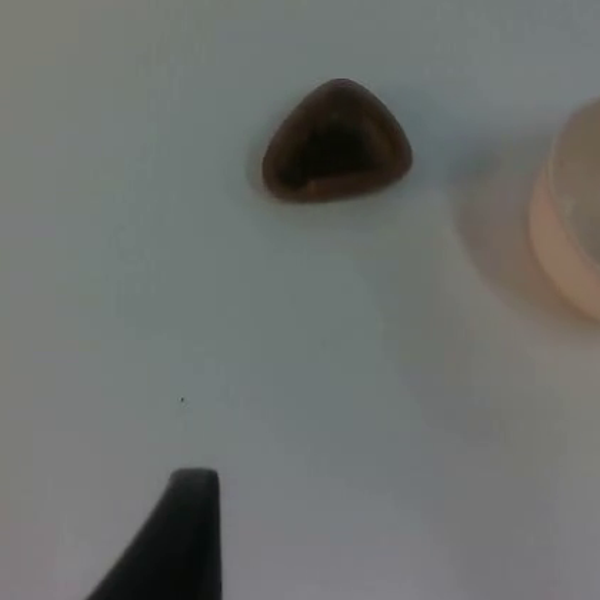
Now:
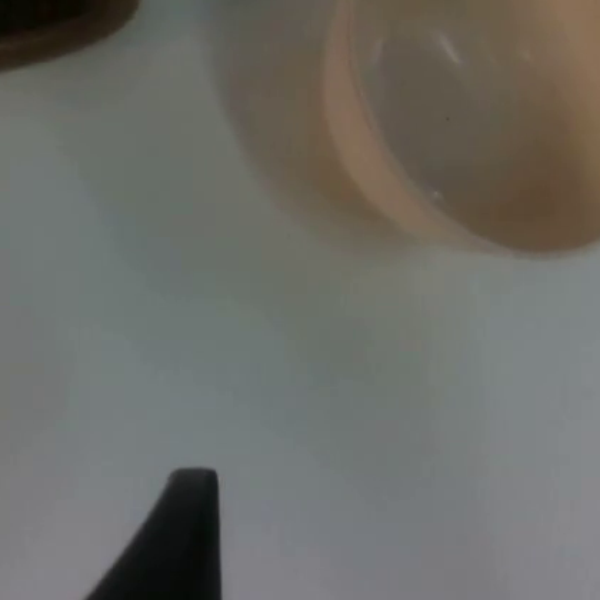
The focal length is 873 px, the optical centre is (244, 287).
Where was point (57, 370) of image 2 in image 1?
[354, 376]
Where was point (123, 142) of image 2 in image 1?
[397, 248]
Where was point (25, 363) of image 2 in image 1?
[334, 369]
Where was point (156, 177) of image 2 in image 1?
[417, 271]
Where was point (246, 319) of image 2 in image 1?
[479, 364]
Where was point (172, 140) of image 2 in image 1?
[428, 250]
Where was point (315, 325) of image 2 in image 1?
[529, 376]
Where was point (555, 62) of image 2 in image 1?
out of view
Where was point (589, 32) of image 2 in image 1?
out of view
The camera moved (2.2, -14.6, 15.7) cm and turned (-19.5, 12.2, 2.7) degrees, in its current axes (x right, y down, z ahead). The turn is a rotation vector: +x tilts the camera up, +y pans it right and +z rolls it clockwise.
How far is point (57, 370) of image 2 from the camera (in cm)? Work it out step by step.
Match in image 1: (354, 376)
Lens distortion: small
Without the rotation = (354, 376) rotated by (19.5, -12.2, -2.7) degrees = (163, 73)
Disparity in y = 73 - 370 = -297 px
Pixels from centre = 73 - 287 = -214 px
Depth = (focal length × move down - pixels from centre × move ahead) / disparity = (873 × (-14.6) - (-214) × 15.7) / (-297) = (-12745.8 - (-3359.8)) / (-297) = -9386 / (-297) = 31.6 cm
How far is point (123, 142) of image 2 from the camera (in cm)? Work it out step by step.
Match in image 1: (397, 248)
Lens distortion: small
Without the rotation = (397, 248) rotated by (19.5, -12.2, -2.7) degrees = (203, -68)
Disparity in y = -68 - 142 = -210 px
Pixels from centre = -68 - 287 = -355 px
Depth = (focal length × move down - pixels from centre × move ahead) / disparity = (873 × (-14.6) - (-355) × 15.7) / (-210) = (-12745.8 - (-5573.5)) / (-210) = -7172.3 / (-210) = 34.2 cm
